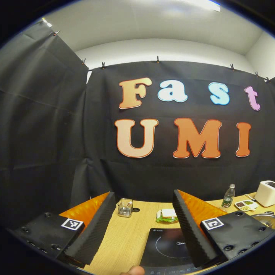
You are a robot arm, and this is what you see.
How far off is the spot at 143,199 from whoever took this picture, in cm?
81.5
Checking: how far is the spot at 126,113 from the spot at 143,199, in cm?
74.6
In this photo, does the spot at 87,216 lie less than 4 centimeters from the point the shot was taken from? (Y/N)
N
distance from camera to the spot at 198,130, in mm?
771
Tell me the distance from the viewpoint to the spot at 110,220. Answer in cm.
48.4
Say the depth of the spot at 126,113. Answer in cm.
88.8
